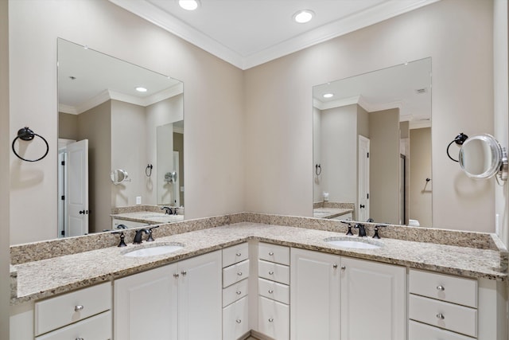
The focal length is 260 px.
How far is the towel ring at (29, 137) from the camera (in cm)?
152.3
